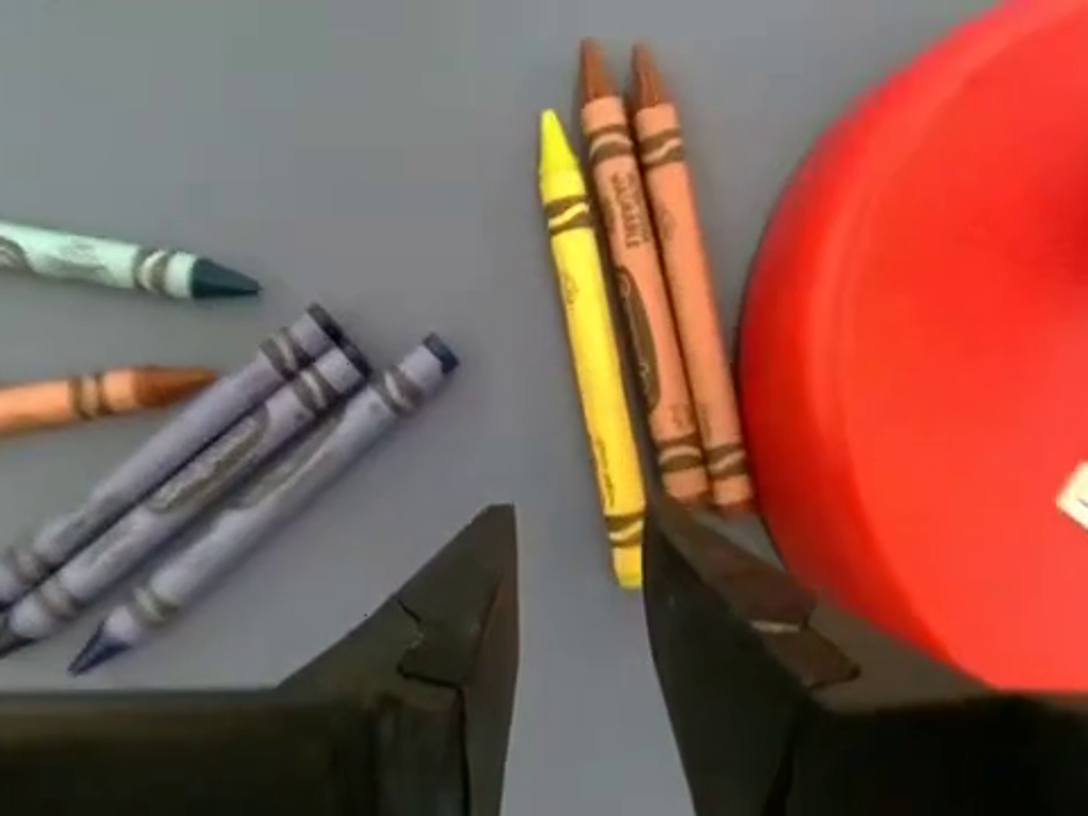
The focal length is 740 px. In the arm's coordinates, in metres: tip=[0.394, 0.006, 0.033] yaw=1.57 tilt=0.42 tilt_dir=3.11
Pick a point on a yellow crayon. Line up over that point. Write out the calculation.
Yellow crayon: at (561, 177)
Going straight down, the gripper lands at: (561, 517)
Gap right in the image ≈ -0.001 m
Gap up in the image ≈ 0.063 m
Image right, in the arm's axes = (cos(yaw), sin(yaw)) = (cos(1.57), sin(1.57)) = (0.001, 1.000)
Image up, in the arm's axes = (-sin(yaw), cos(yaw)) = (-1.000, 0.001)
Move = gap right * image right + gap up * image up = -0.001 * (0.001, 1.000) + 0.063 * (-1.000, 0.001) = (-0.063, -0.001) m
New position = tip + move = (0.394, 0.006) + (-0.063, -0.001) = (0.331, 0.005) m
Length of the move = sqrt((-0.063)^2 + (-0.001)^2) = 0.063 m
Lined up already (within 0.02 m)? 0.063 >= 0.02, so no
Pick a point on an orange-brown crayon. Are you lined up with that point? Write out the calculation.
Orange-brown crayon: at (51, 404)
Going straight down, the gripper lands at: (561, 517)
Gap right in the image ≈ -0.094 m
Gap up in the image ≈ 0.021 m
Image right, in the arm's axes = (cos(yaw), sin(yaw)) = (cos(1.57), sin(1.57)) = (0.001, 1.000)
Image up, in the arm's axes = (-sin(yaw), cos(yaw)) = (-1.000, 0.001)
Move = gap right * image right + gap up * image up = -0.094 * (0.001, 1.000) + 0.021 * (-1.000, 0.001) = (-0.021, -0.094) m
New position = tip + move = (0.394, 0.006) + (-0.021, -0.094) = (0.373, -0.088) m
Length of the move = sqrt((-0.021)^2 + (-0.094)^2) = 0.096 m
Lined up (within 0.02 m)? 0.096 >= 0.02, so no
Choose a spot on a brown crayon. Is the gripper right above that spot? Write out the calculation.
Brown crayon: at (656, 116)
Going straight down, the gripper lands at: (561, 517)
Gap right in the image ≈ 0.017 m
Gap up in the image ≈ 0.075 m
Image right, in the arm's axes = (cos(yaw), sin(yaw)) = (cos(1.57), sin(1.57)) = (0.001, 1.000)
Image up, in the arm's axes = (-sin(yaw), cos(yaw)) = (-1.000, 0.001)
Move = gap right * image right + gap up * image up = 0.017 * (0.001, 1.000) + 0.075 * (-1.000, 0.001) = (-0.075, 0.017) m
New position = tip + move = (0.394, 0.006) + (-0.075, 0.017) = (0.319, 0.023) m
Length of the move = sqrt((-0.075)^2 + 0.017^2) = 0.077 m
Lined up (within 0.02 m)? 0.077 >= 0.02, so no
